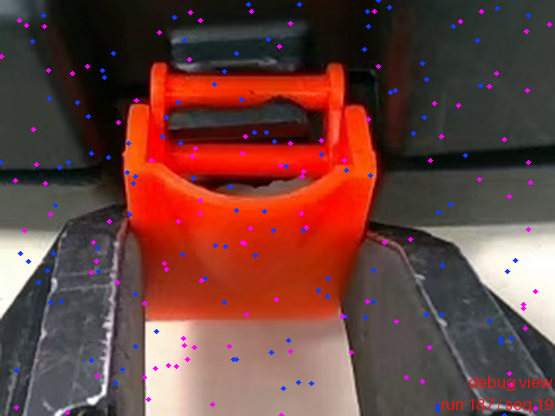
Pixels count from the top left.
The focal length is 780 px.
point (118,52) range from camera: 3.4 inches
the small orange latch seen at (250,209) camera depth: 3.3 inches
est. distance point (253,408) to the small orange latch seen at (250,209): 1.5 inches
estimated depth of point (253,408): 4.3 inches
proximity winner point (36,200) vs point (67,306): point (67,306)
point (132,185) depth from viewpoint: 3.3 inches
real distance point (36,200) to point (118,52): 1.0 inches
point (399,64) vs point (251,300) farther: point (251,300)
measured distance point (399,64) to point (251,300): 1.6 inches
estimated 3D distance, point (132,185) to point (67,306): 0.7 inches
